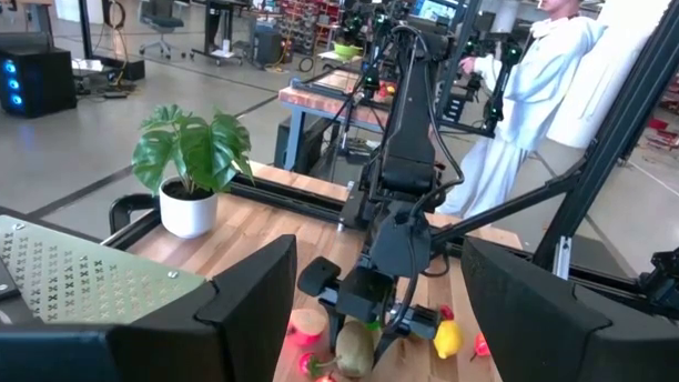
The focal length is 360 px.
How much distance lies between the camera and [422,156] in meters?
0.437

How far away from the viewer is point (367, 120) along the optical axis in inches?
66.37

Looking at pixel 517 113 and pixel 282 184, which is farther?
pixel 517 113

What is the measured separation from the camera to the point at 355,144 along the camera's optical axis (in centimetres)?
283.6

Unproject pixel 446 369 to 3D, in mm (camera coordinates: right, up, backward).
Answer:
(148, -245, -485)

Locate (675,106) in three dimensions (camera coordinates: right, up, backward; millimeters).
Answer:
(4273, 1082, -4443)

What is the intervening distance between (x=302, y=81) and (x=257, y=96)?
304.5cm

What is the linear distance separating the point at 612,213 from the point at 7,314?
383.1cm

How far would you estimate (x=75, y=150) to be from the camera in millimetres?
2669

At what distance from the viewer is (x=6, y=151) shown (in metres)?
2.468

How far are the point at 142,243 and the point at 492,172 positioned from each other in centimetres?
185.1

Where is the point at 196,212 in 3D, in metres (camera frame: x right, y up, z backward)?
(-0.239, -0.036, -0.606)

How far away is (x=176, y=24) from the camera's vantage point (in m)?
4.935

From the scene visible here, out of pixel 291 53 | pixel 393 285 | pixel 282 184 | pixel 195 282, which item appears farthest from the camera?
pixel 291 53

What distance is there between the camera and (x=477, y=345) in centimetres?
51.6

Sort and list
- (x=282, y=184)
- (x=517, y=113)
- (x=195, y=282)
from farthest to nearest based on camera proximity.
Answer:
(x=517, y=113), (x=282, y=184), (x=195, y=282)

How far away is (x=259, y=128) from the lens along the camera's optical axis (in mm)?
3597

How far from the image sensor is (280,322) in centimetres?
8.8

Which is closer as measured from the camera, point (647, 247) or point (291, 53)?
point (647, 247)

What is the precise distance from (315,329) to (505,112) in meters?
1.704

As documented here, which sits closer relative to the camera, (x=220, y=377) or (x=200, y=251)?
(x=220, y=377)

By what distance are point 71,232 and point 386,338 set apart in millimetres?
2048

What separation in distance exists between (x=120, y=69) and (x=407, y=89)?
173.83 inches
